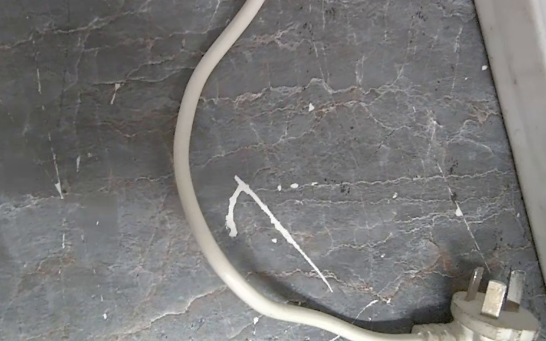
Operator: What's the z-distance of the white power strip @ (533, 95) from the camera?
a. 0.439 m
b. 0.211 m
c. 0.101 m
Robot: b
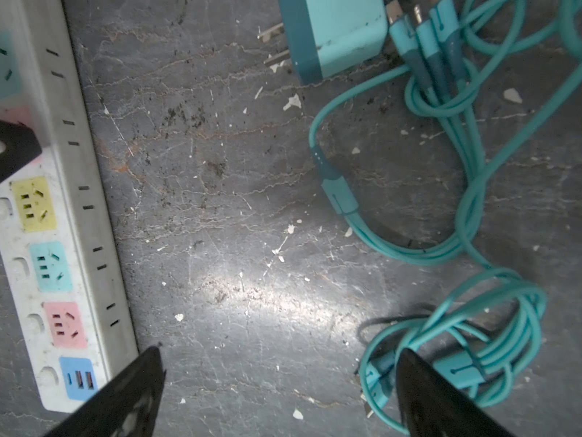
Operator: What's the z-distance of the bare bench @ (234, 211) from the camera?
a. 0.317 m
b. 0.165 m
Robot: b
